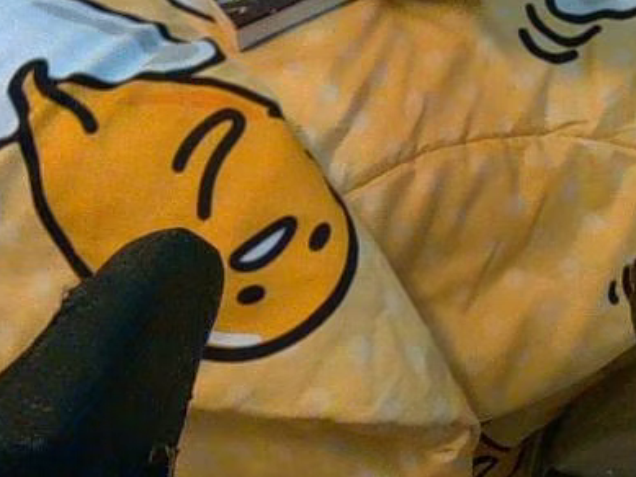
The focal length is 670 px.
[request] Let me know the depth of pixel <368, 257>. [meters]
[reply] Around 0.294 m
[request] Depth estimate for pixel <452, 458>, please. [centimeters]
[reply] Around 31.7 cm
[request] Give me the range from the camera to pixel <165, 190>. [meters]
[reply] Around 0.278 m
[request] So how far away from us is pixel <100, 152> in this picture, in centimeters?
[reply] Around 28.1 cm
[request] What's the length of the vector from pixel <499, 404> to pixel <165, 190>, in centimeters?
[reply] Around 21.3 cm
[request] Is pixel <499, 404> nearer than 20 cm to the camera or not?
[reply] No
